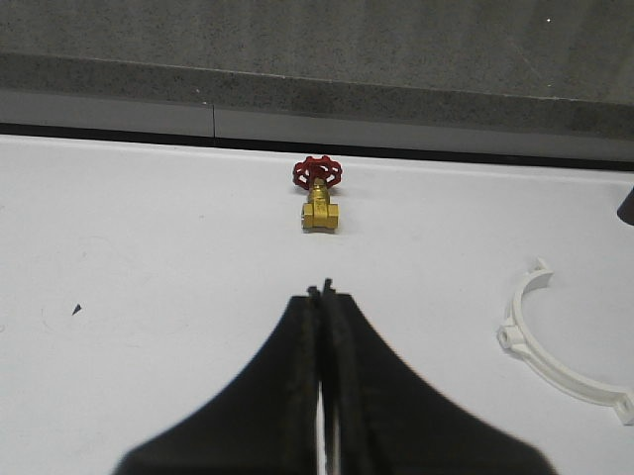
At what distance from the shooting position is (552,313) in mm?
435

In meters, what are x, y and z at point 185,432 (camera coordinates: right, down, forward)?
(-0.017, 0.028, 0.063)

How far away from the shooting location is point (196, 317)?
391 millimetres

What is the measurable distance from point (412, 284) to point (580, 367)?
0.147 metres

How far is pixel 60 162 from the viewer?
1.695 feet

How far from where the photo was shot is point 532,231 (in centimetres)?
51.8

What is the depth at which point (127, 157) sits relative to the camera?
0.537 metres

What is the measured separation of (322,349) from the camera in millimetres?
115

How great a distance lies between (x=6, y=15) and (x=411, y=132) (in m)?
0.474

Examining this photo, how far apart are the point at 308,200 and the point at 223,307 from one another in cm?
14.8

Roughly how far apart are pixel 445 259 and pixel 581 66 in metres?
0.352

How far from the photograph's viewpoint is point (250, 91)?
20.50 inches

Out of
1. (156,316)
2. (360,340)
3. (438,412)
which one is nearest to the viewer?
(438,412)

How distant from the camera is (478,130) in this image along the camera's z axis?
1.884ft

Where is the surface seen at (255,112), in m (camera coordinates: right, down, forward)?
(-0.071, -0.116, 0.547)

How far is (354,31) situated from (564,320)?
16.72 inches

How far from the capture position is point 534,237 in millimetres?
510

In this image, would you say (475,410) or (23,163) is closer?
(475,410)

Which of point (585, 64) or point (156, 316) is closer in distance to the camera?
point (156, 316)

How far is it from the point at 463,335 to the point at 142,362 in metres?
0.254

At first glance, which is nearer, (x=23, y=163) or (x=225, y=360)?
(x=225, y=360)

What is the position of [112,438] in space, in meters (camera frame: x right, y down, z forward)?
(-0.132, 0.144, 0.315)

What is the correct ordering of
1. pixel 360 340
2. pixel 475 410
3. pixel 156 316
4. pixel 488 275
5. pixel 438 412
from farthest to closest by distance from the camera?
pixel 488 275
pixel 156 316
pixel 475 410
pixel 360 340
pixel 438 412
